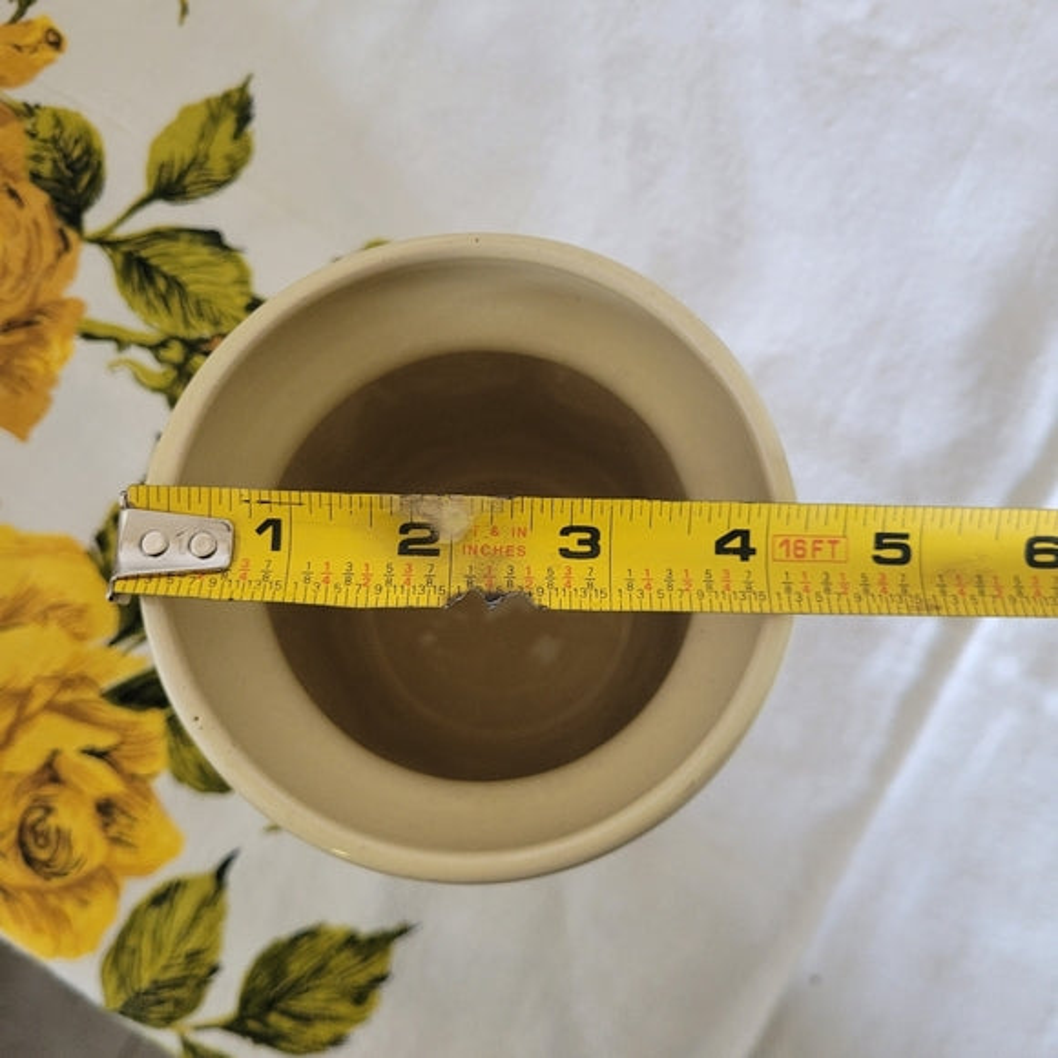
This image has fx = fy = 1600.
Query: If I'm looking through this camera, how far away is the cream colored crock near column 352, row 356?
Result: The depth is 10.8 inches.
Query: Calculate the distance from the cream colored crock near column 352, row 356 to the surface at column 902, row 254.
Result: Roughly 4.7 inches in a straight line.
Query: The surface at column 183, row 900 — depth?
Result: 11.7 inches.
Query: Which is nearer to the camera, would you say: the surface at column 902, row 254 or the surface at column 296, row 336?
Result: The surface at column 296, row 336 sits closer.
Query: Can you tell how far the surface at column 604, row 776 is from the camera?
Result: Its depth is about 9.9 inches.
